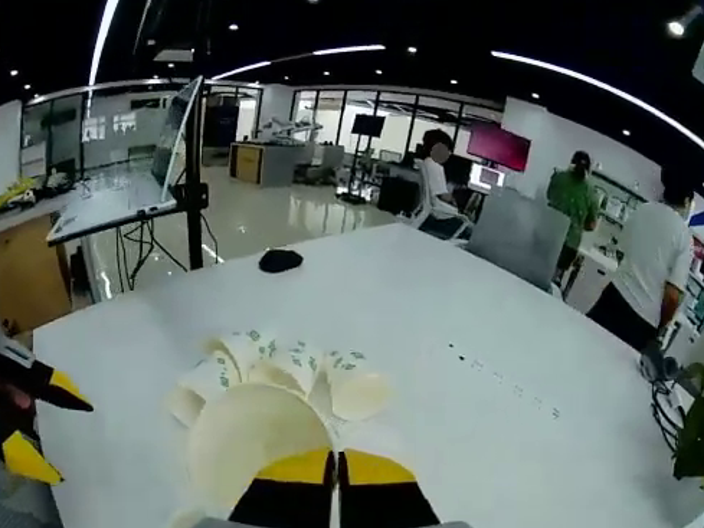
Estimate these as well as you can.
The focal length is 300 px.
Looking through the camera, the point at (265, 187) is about 4563 millimeters away.
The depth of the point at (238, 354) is 309 millimeters.
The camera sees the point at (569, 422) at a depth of 356 millimeters.
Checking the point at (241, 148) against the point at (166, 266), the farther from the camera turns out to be the point at (241, 148).
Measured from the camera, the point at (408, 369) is 432 millimeters away.
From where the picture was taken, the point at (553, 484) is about 252 millimeters away.
